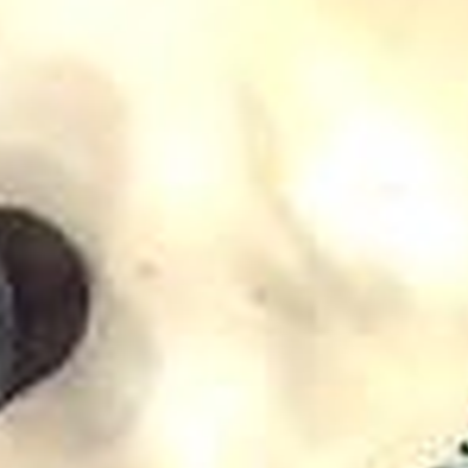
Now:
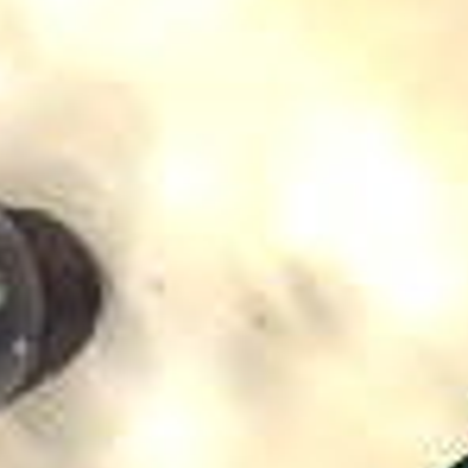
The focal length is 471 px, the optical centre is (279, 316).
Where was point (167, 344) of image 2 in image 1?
[165, 330]
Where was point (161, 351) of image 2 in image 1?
[160, 338]
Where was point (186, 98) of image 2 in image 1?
[155, 70]
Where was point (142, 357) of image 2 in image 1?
[141, 346]
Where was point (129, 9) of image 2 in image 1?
out of view
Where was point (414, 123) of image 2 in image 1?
[401, 65]
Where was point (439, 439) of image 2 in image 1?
out of view
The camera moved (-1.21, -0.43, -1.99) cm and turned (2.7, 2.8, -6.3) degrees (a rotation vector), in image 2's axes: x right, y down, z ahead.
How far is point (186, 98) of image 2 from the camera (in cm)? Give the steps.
In image 1: (155, 70)
Lens distortion: too large to triangulate
Depth: about 29.3 cm
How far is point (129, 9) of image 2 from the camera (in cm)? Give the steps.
In image 1: out of view, so can't triangulate
Depth: about 28.2 cm
